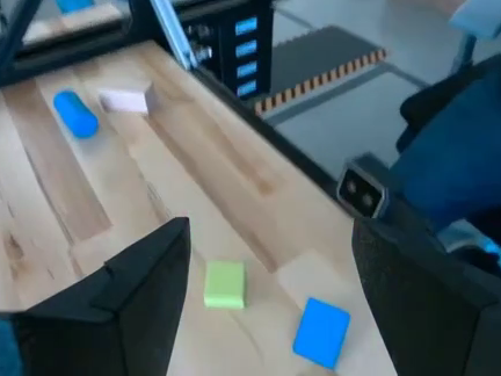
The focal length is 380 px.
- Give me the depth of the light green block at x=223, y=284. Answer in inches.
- The camera is 11.1 in from the light green block at x=223, y=284.
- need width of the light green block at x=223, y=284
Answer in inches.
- My estimate is 1.1 in.
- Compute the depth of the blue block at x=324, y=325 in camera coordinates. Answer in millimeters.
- Depth: 251 mm.
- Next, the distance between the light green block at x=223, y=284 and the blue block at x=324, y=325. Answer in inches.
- Best guess: 3.1 in.
